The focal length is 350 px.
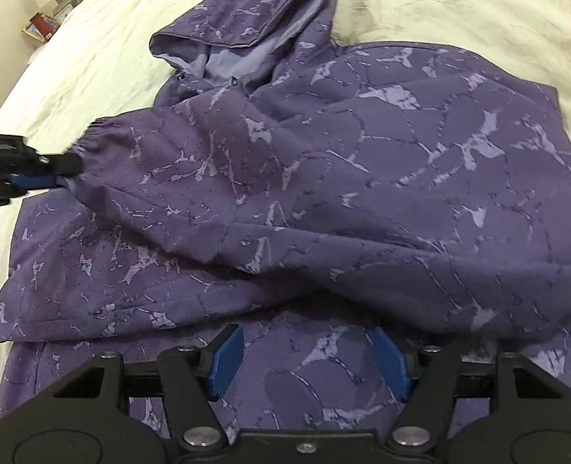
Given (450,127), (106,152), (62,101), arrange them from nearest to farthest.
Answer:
(450,127), (106,152), (62,101)

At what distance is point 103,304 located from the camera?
0.23m

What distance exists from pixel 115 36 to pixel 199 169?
1.895ft

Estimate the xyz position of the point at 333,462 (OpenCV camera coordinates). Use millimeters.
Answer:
(7, 38, 49)

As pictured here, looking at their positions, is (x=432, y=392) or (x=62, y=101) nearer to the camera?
(x=432, y=392)

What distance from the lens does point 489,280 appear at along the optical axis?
0.417 ft

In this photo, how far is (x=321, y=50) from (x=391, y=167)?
15.2cm

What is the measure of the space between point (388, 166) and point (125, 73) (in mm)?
463

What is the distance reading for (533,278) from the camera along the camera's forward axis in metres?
0.12

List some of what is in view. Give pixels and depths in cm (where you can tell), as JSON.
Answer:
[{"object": "cream bedsheet", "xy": [518, 11], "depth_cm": 24.0}, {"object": "purple hooded jacket", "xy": [352, 167]}]

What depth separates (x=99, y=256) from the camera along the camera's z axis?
252mm

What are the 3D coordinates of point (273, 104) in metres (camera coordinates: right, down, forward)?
(-0.010, -0.098, 0.261)

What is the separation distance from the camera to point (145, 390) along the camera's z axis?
0.282ft

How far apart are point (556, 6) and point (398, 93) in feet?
0.80

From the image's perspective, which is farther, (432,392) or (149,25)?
(149,25)

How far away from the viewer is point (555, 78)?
0.19m

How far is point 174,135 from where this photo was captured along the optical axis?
0.26m

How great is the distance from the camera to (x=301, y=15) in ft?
0.99
